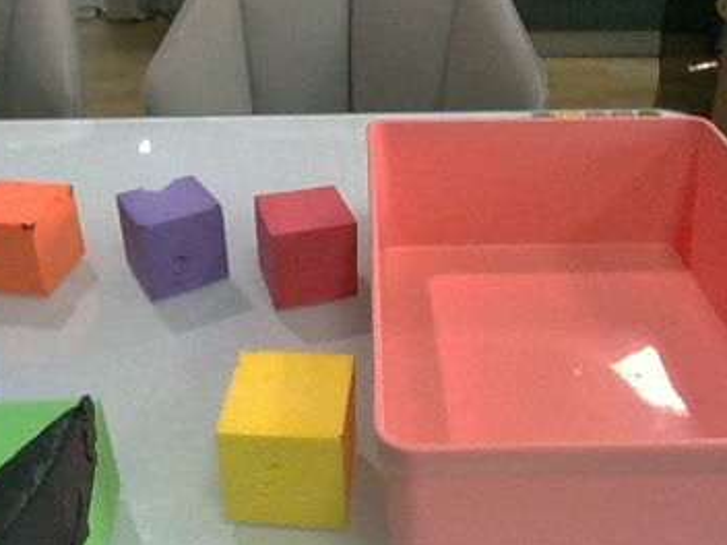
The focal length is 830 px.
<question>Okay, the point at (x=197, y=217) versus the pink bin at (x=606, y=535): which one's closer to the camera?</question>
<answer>the pink bin at (x=606, y=535)</answer>
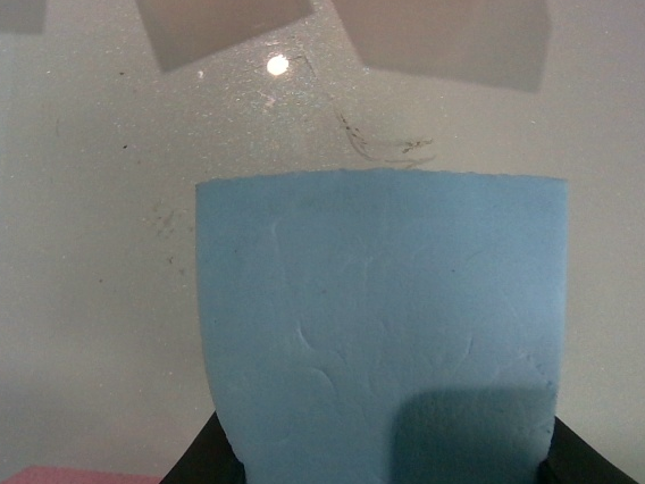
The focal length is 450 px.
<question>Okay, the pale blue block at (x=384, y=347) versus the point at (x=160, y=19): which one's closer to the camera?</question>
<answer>the pale blue block at (x=384, y=347)</answer>
